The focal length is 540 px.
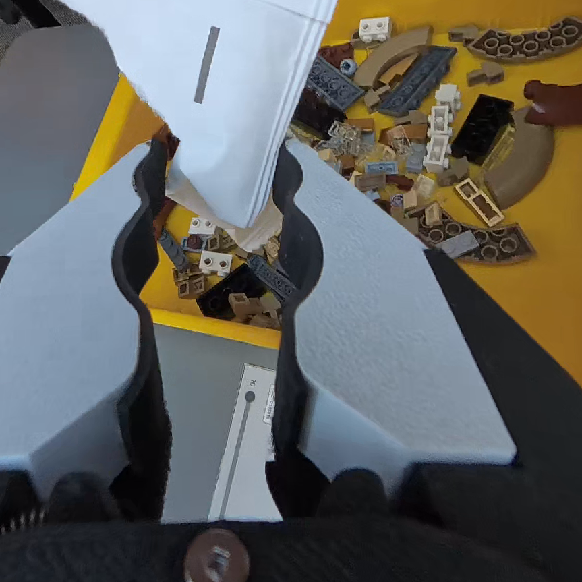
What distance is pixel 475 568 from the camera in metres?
0.058

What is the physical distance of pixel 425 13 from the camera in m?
0.280

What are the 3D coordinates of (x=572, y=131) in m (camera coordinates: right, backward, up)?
(0.127, -0.256, 0.076)

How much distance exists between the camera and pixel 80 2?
10.6cm

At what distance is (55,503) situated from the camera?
61 millimetres

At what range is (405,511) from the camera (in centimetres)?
7.4

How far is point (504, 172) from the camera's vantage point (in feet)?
0.824

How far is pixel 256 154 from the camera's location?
11.6 cm

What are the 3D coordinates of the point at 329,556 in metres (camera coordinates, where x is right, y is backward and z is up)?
(0.003, -0.057, -0.024)

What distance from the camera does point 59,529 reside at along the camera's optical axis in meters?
0.056

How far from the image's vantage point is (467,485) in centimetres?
6.9
